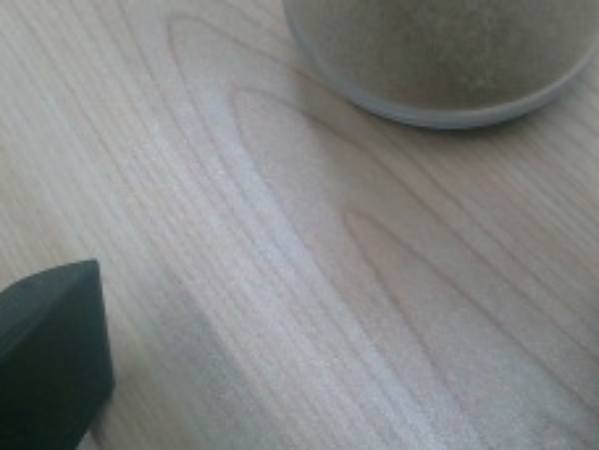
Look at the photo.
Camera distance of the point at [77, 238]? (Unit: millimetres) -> around 114mm
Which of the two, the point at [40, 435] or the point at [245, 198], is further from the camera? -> the point at [245, 198]
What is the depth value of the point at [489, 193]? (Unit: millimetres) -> around 113mm
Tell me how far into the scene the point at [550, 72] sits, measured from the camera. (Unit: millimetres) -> around 106mm
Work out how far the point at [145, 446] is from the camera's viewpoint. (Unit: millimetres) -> around 95mm
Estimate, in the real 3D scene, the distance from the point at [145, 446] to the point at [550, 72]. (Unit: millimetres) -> around 99mm
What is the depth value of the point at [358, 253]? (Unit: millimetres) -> around 109mm
